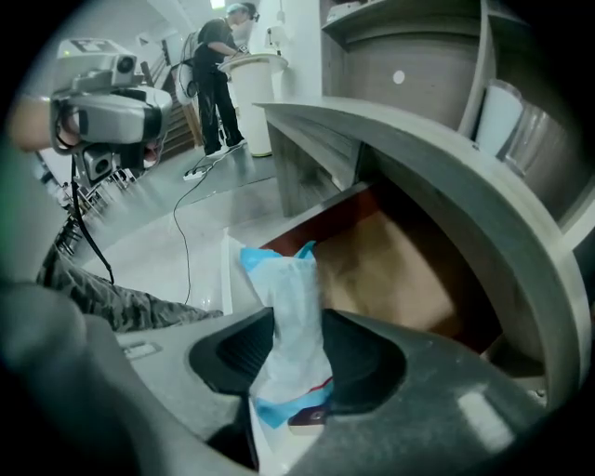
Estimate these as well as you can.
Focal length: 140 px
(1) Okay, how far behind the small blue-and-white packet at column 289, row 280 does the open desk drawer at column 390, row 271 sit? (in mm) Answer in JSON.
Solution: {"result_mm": 37}
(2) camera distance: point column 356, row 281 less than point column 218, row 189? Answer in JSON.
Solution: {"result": true}
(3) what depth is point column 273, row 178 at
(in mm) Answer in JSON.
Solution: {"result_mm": 772}
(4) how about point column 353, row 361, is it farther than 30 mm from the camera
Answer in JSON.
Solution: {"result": true}
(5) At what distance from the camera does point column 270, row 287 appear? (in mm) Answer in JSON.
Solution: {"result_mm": 101}
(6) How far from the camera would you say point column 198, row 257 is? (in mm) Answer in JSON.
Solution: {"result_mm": 783}
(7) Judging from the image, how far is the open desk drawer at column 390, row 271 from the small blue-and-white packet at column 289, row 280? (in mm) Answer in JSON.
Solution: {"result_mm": 115}
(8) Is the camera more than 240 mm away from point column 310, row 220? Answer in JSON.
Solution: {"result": false}
